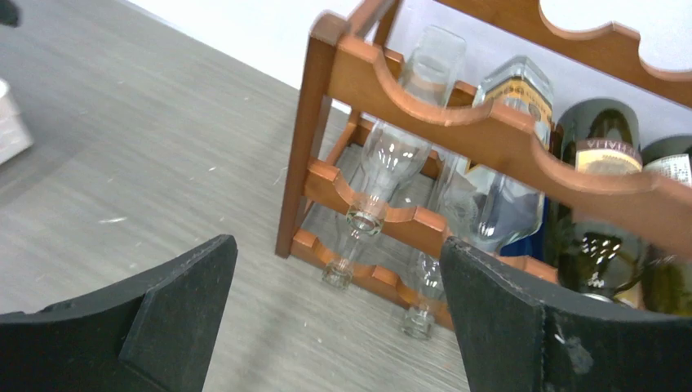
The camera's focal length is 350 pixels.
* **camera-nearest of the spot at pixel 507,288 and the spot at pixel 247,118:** The spot at pixel 507,288
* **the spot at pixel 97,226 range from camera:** 35.7 cm
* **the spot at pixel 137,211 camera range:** 37.6 cm
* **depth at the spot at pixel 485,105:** 19.2 cm
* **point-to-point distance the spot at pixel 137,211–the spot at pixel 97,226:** 3.9 cm
